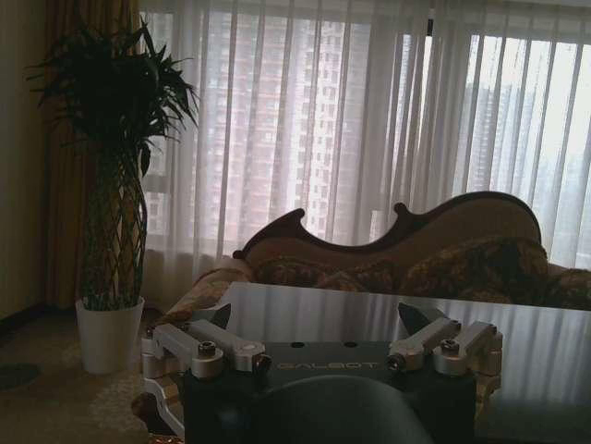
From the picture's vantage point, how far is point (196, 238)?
8.375 ft

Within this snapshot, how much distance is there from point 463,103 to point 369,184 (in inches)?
33.85

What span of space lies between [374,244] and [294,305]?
1.417 metres

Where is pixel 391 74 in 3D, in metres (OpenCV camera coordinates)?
(0.660, -1.031, 2.470)

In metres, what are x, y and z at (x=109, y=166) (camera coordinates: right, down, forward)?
(-0.916, -0.295, 1.788)

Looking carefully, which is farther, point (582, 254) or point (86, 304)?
point (582, 254)

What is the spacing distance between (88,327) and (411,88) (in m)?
2.424

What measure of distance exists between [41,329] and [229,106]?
1849 millimetres

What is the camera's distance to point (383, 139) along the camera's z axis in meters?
2.514

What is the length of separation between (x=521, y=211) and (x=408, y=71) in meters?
1.199

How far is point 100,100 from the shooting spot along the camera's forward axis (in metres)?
1.664

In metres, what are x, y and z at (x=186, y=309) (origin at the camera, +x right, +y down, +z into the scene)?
(-0.332, 0.256, 1.114)

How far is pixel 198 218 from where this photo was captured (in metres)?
2.533

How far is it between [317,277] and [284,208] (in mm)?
899

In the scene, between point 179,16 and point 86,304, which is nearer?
point 86,304

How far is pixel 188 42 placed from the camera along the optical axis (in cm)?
244.6

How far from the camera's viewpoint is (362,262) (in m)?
1.877

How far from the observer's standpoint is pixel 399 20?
8.001ft

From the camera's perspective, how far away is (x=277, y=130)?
2491 millimetres

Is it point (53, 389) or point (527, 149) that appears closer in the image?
point (53, 389)

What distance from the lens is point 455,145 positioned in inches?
100.01
